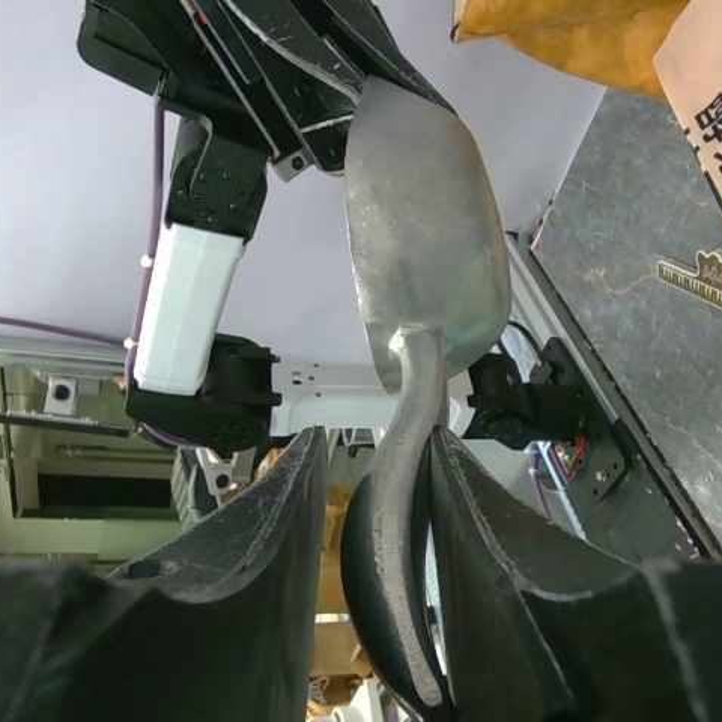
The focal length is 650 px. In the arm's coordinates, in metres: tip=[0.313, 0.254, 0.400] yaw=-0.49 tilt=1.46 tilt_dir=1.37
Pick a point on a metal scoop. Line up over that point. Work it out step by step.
Metal scoop: pixel (427, 244)
Spot straight below the gripper: right of the image
Gap right in the image ≈ -0.004 m
Gap up in the image ≈ 0.059 m
Image right, in the arm's axes = (cos(yaw), sin(yaw)) = (cos(-0.49), sin(-0.49)) = (0.882, -0.471)
Image up, in the arm's axes = (-sin(yaw), cos(yaw)) = (0.471, 0.882)
Move = gap right · image right + gap up · image up = -0.004 · (0.882, -0.471) + 0.059 · (0.471, 0.882) = (0.024, 0.054) m
New position = tip + move = (0.313, 0.254) + (0.024, 0.054) = (0.337, 0.308) m
Distance to move = √(0.024² + 0.054²) = 0.059 m
Lined up before moving (within 0.02 m)? 0.059 ≥ 0.02, so no
